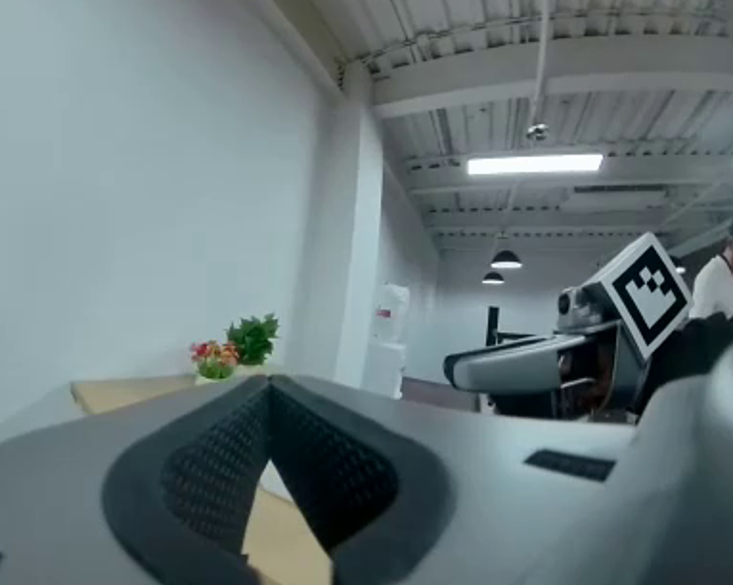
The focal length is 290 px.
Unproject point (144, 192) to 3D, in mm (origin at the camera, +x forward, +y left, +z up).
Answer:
(1043, 1043, 457)

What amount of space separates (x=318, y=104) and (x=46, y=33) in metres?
2.430

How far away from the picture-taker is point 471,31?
2291 millimetres

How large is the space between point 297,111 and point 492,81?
206.3 cm

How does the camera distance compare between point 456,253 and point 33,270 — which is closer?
point 33,270

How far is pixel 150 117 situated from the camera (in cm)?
96.7

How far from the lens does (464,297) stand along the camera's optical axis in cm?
899.8

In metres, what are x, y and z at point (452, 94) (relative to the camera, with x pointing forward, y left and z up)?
(2.720, -1.045, 2.018)

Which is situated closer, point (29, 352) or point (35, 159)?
point (35, 159)

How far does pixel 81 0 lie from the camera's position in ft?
1.396

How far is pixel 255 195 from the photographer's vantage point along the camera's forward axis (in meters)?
1.827

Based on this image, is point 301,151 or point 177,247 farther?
point 301,151

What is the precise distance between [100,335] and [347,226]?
213.6cm

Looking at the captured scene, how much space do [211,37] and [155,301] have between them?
168.9 cm

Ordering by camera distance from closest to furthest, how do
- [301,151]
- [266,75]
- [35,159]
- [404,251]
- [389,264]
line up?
[35,159] → [266,75] → [301,151] → [389,264] → [404,251]

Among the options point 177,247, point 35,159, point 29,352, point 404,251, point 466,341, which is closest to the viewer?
point 35,159

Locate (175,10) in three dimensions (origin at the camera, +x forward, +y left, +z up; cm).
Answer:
(88.1, 96.0, 157.8)

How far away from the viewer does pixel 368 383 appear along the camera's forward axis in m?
3.602

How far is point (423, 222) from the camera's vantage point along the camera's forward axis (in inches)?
319.29

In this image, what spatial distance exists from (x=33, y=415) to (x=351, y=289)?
7.956ft

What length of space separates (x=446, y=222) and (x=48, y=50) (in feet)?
27.695

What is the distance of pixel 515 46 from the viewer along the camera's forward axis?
243.3 centimetres

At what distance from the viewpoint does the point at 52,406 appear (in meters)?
0.764
